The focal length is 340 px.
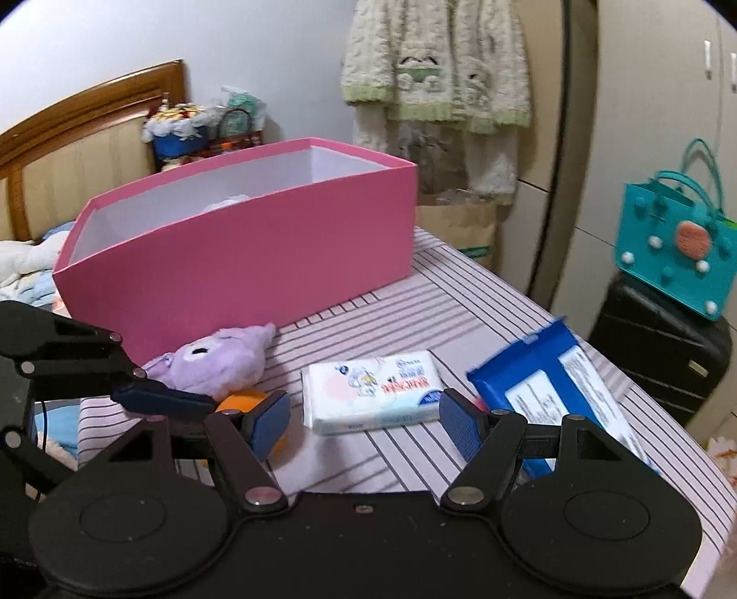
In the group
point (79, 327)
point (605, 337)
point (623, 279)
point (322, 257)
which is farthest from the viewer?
point (605, 337)

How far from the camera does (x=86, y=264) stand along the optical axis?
155mm

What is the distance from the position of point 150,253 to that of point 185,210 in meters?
0.210

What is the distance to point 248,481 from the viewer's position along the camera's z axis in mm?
61

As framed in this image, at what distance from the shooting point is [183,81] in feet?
3.120

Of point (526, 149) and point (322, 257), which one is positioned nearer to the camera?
point (322, 257)

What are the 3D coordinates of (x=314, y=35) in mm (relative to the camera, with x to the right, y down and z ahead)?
(-200, -1173, 1045)

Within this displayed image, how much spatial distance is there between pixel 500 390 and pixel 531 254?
3.697 ft

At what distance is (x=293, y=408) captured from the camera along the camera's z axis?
211 mm

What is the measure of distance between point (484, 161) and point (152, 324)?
1.131 meters

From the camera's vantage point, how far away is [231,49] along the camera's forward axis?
964 mm

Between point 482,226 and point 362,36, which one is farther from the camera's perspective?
point 482,226

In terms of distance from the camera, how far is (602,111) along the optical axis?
1.938 ft

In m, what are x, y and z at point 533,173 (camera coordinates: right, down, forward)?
(0.578, -0.497, 0.987)

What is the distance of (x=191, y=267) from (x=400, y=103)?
32.33 inches

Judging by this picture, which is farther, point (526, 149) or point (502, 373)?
point (526, 149)

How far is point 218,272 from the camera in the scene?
214mm

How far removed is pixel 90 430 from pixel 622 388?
40.2 cm

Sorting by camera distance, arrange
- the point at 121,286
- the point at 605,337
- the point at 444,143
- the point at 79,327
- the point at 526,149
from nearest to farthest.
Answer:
the point at 79,327
the point at 121,286
the point at 605,337
the point at 526,149
the point at 444,143

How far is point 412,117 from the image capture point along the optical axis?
2.624 feet

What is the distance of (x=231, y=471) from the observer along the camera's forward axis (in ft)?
0.212

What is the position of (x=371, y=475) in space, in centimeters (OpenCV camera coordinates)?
(0.4, 8.5, 17.5)

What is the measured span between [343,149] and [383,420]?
289mm
